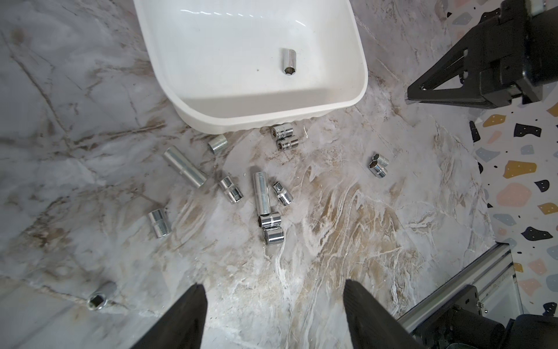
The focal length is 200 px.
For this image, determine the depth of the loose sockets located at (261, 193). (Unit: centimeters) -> 23.3 cm
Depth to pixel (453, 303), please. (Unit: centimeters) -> 36.2 cm
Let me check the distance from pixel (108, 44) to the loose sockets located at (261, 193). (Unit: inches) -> 8.3 in
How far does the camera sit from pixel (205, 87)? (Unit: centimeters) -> 22.7 cm
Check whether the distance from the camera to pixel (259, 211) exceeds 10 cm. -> Yes
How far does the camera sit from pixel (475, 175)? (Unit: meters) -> 0.460 m
